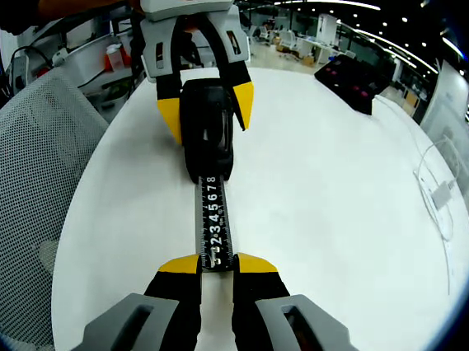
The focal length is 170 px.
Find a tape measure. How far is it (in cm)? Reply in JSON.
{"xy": [217, 245], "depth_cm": 11.8}
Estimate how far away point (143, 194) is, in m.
0.164
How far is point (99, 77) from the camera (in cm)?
90.0
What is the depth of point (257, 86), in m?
0.325
